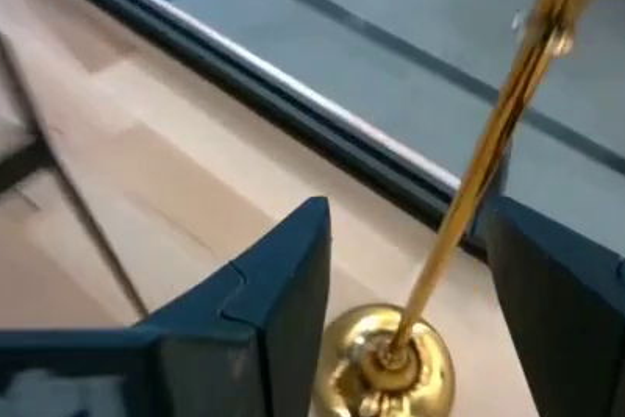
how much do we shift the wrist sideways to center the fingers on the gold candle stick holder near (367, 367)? I'd say 1.2 centimetres left.
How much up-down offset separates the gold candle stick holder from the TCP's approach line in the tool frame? 11.8 centimetres down in the wrist view.
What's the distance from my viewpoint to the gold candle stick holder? Roughly 22.3 centimetres.
